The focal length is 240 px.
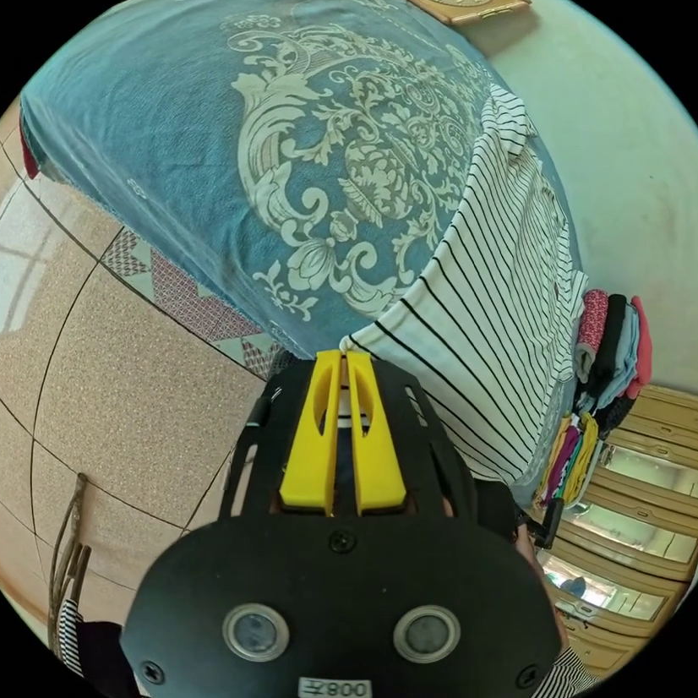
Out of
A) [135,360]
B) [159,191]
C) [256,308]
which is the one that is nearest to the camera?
[159,191]

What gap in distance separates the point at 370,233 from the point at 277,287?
0.278ft

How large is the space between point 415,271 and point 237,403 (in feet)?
2.273

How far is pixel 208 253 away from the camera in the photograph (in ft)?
0.584

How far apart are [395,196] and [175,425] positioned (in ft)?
2.638

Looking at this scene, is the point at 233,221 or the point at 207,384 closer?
the point at 233,221

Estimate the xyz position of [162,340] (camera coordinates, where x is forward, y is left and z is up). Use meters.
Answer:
(0.560, 0.535, 0.030)

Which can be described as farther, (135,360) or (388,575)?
(135,360)

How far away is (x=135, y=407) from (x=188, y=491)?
1.159 feet

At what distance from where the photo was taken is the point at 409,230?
0.631ft

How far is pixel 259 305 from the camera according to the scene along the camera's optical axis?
0.257 m

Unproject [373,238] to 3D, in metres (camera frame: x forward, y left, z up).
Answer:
(0.175, -0.020, 0.086)

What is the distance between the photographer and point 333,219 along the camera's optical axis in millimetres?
158

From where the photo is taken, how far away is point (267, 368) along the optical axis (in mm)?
739

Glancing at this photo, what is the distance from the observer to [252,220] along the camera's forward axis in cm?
14.3

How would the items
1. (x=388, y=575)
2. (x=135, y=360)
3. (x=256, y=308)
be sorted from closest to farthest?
(x=388, y=575), (x=256, y=308), (x=135, y=360)

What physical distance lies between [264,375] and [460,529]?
75.2 centimetres

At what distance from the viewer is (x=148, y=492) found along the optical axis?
0.548 metres

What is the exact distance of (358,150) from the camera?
161 millimetres

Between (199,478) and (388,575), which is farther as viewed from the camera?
(199,478)

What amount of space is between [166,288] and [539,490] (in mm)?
1560

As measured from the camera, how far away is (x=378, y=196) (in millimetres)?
173

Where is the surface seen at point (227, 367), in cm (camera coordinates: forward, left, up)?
(67.2, 37.1, -5.2)
